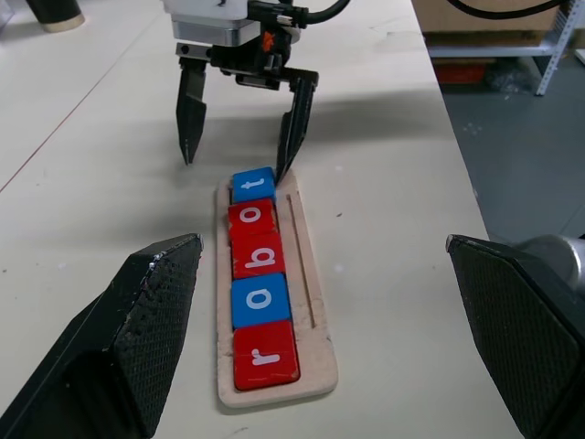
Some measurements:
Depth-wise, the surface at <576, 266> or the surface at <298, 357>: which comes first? the surface at <298, 357>
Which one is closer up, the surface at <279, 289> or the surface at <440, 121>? the surface at <279, 289>
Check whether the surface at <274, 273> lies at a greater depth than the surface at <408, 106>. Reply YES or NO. NO
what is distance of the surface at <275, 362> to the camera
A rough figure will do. 18 cm
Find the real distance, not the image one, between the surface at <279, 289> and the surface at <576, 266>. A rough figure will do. 27 cm
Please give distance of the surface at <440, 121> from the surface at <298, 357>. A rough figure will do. 25 cm
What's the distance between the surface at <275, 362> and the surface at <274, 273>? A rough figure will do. 5 cm
